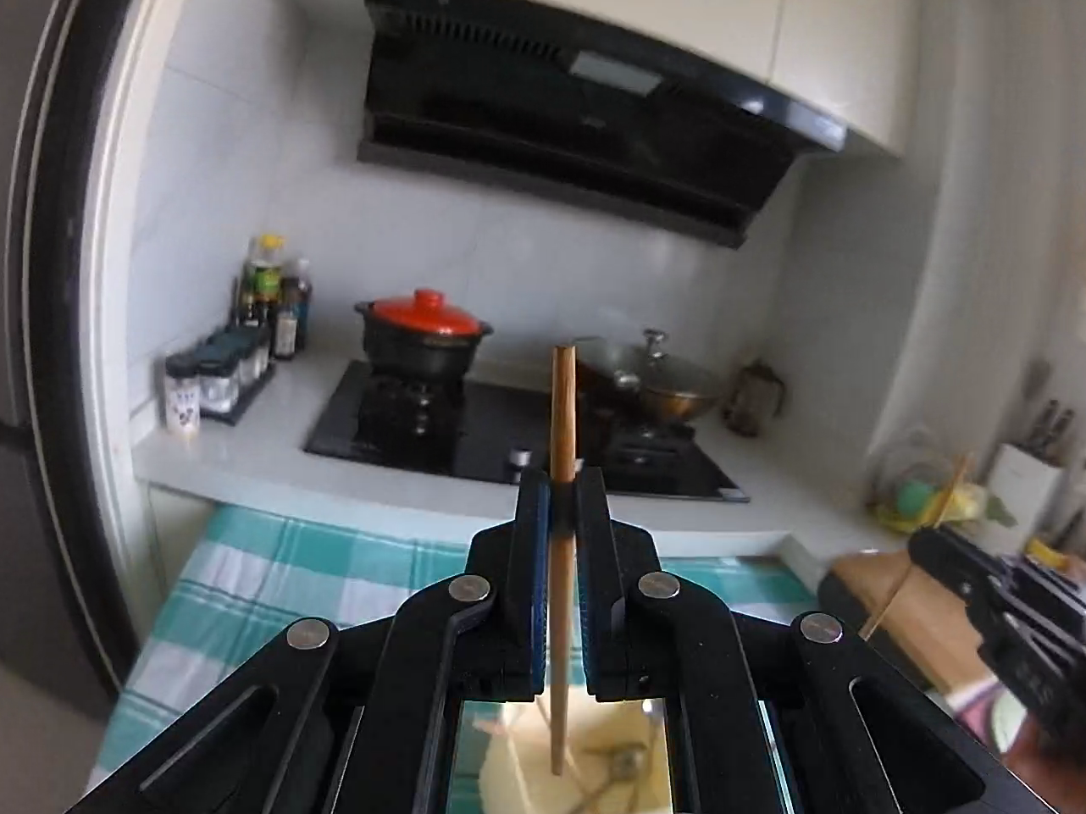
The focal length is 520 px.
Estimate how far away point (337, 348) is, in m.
1.140
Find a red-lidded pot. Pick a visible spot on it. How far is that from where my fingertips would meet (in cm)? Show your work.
Where the fingertips would meet: pixel (554, 487), depth ≈ 13.1 cm
Red-lidded pot: pixel (425, 338), depth ≈ 83.8 cm
Ahead = object depth − fingertip depth = 83.8 − 13.1 = 70.7 cm
Right of the fingertips ≈ -21.2 cm
Down from the fingertips ≈ -5.6 cm
Total distance = √(ahead² + right² + down²) = √(70.7² + (-21.2)² + (-5.6)²) = 74.0 cm
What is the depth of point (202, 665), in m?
0.351
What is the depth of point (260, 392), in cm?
82.3
